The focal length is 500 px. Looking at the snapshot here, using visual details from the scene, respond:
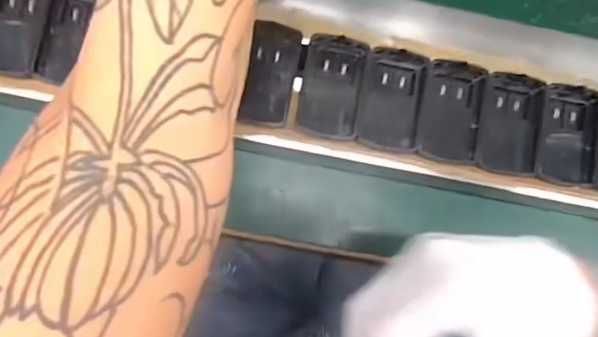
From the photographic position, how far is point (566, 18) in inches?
16.77

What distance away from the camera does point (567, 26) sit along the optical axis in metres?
0.424

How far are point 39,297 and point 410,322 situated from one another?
0.516ft

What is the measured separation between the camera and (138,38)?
0.157 meters

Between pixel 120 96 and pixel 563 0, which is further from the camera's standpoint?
pixel 563 0

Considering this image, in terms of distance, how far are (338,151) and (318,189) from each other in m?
0.063

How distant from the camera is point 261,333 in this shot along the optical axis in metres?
0.484

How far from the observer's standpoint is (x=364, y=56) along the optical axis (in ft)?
1.126

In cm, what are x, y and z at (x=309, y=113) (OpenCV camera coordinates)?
(0.7, -3.8, 34.2)

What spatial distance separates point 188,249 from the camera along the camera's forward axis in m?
0.170

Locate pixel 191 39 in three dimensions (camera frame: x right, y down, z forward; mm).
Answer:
(-36, -43, 164)

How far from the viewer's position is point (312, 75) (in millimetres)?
347

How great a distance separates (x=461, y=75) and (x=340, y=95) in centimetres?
9.0

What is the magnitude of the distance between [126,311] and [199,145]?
5.9 centimetres

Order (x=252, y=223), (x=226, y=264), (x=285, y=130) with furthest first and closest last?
(x=226, y=264)
(x=252, y=223)
(x=285, y=130)

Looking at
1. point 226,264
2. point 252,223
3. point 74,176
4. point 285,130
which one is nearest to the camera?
point 74,176

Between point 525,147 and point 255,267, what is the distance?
27.2cm

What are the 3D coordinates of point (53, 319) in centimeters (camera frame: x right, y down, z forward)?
(-7.2, 4.4, 14.5)

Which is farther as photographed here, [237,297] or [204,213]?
[237,297]

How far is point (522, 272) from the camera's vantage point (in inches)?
9.74

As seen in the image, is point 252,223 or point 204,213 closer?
point 204,213

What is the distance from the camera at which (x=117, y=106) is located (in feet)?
0.517

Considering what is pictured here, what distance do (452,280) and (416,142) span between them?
12.7 cm
